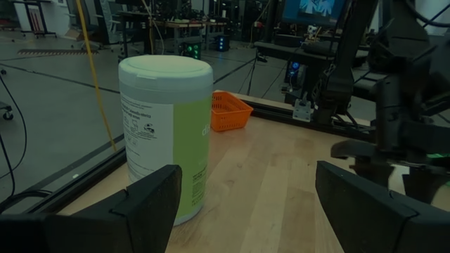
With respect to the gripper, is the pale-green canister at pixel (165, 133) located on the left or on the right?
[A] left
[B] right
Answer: [A] left
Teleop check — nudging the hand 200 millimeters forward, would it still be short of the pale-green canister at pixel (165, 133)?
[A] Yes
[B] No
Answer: [B] No
